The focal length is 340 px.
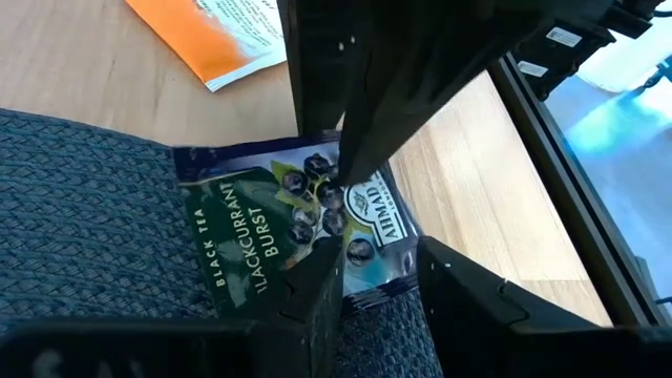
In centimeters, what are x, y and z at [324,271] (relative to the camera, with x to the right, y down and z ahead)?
(-0.3, 1.8, 7.9)

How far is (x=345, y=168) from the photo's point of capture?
4.67 inches

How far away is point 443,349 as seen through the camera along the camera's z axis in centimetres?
8.3

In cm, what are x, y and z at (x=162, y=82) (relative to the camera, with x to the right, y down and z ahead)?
(-8.3, -5.2, 15.8)

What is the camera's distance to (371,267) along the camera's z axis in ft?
0.377

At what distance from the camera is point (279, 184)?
0.415 feet

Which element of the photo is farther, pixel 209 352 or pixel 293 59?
pixel 293 59

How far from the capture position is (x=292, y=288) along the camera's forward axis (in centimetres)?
7.0

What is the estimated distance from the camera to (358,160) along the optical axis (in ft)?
0.363

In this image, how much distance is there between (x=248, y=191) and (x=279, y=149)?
0.022 meters

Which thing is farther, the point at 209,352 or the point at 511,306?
the point at 511,306

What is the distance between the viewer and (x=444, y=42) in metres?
0.090

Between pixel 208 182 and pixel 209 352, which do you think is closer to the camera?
pixel 209 352

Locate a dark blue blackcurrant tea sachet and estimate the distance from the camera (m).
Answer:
(284, 227), 0.118 m

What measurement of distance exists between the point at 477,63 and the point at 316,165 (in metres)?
0.067

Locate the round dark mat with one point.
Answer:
(95, 210)

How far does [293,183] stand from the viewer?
5.02 inches

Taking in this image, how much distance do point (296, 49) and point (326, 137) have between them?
3.8 centimetres

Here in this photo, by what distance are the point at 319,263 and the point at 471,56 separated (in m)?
0.068
